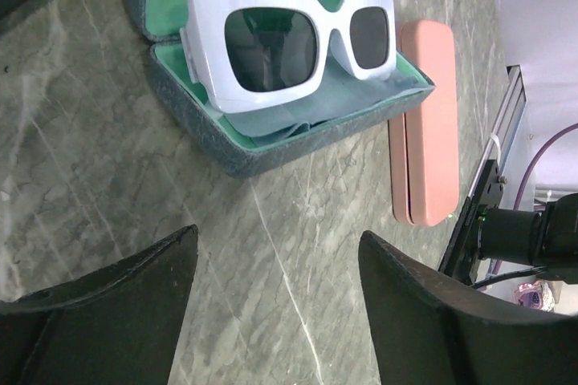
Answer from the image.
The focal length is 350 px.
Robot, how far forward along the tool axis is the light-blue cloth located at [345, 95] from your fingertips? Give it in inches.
Roughly 2.5in.
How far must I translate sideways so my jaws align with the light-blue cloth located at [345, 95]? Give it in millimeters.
32mm right or so.
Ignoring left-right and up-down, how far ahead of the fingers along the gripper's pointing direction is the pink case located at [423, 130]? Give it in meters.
0.126m in the pointing direction.
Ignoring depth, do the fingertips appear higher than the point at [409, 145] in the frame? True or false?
False.
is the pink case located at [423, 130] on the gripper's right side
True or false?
True.
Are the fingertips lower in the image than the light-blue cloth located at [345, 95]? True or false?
True.
